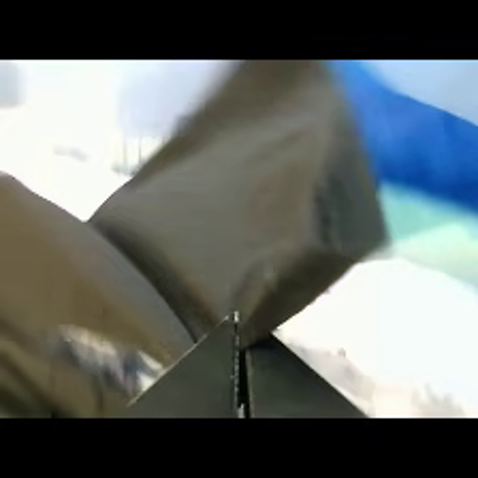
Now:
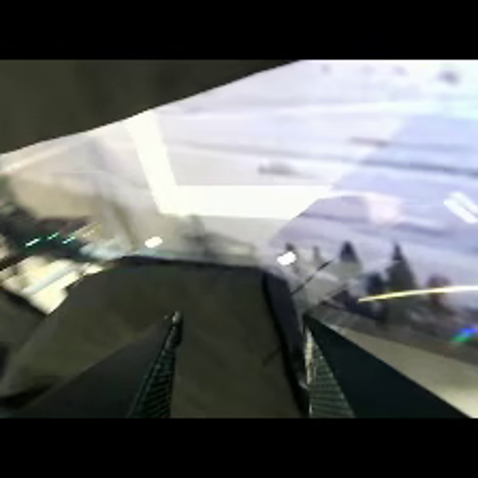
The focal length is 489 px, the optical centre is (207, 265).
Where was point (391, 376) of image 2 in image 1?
on the gripper
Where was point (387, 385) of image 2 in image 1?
on the gripper
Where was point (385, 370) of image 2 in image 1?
on the gripper
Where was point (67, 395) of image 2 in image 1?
on the gripper
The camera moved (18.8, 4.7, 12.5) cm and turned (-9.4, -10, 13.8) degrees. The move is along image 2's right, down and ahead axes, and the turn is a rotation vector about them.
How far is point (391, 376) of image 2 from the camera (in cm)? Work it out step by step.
Match in image 1: it moves with the camera, so can't triangulate
Depth by eye ≈ 12.4 cm
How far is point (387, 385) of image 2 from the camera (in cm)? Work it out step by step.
Match in image 1: it moves with the camera, so can't triangulate
Depth by eye ≈ 11.9 cm
